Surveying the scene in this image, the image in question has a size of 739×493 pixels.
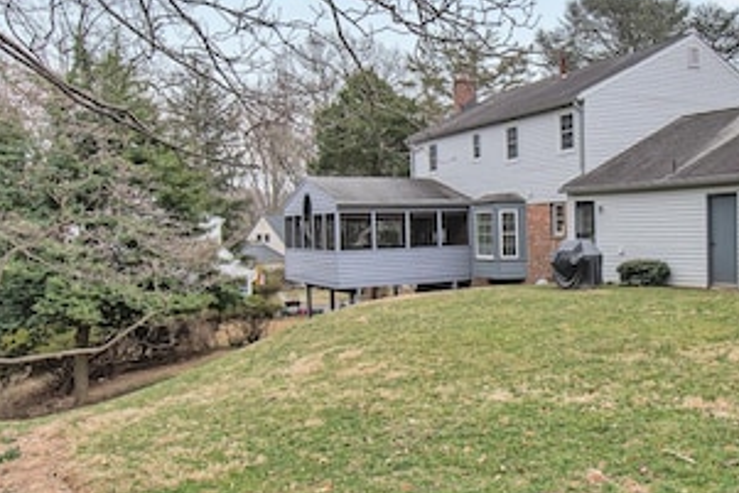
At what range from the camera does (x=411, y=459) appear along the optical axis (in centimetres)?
617

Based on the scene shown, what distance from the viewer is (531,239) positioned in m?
19.7

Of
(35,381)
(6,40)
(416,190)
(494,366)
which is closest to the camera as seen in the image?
(6,40)

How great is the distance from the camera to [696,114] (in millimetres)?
18354

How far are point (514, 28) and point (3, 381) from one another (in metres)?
14.6

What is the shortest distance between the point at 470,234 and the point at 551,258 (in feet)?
13.8

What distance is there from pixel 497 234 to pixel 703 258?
7373 mm

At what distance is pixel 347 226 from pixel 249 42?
679 inches

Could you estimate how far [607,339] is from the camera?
31.5 ft

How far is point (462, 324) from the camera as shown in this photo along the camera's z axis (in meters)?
11.8

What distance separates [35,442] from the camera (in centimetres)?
856

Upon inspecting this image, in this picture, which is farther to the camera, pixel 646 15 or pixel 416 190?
pixel 646 15

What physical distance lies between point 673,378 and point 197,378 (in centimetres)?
694

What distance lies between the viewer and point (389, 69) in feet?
12.1

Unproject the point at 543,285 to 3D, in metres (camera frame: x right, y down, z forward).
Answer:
(4.23, 0.95, 17.79)

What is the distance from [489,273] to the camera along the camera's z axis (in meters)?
21.1

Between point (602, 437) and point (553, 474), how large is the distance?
89 centimetres

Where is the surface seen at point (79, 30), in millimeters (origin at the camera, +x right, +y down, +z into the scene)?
(-1560, -1215, 4486)

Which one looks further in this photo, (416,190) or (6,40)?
(416,190)

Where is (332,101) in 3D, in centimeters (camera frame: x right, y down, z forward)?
(-16, -72, 380)

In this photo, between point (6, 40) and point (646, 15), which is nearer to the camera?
point (6, 40)

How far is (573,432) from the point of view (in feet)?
20.6

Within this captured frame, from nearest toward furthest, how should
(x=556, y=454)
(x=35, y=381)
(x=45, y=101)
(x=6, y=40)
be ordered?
(x=6, y=40), (x=556, y=454), (x=45, y=101), (x=35, y=381)
